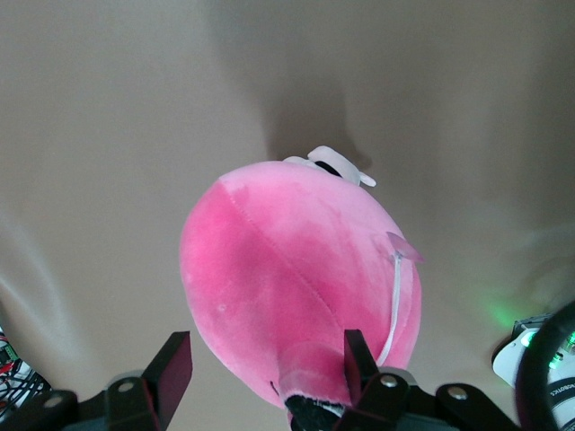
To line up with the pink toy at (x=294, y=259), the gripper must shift right.
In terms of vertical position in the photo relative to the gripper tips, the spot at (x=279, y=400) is further down.
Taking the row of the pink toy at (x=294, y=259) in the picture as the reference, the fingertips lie below it.
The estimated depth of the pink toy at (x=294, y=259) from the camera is 0.18 meters.
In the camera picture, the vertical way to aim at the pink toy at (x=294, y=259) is up.
